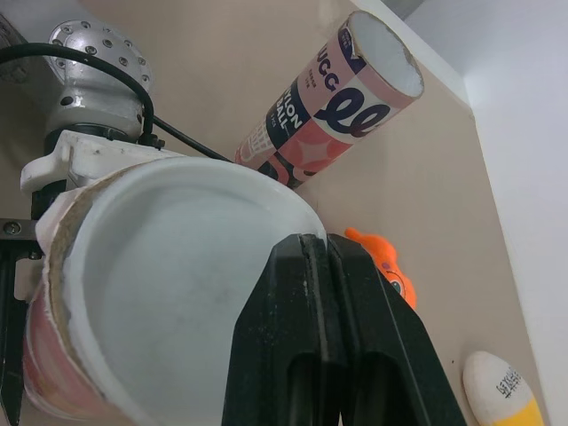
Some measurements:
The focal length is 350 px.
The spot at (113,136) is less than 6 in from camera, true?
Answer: No
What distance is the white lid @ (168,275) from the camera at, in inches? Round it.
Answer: 4 in
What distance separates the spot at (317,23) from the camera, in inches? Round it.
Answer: 20 in
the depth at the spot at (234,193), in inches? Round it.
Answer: 4 in
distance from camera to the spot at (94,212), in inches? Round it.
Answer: 3 in
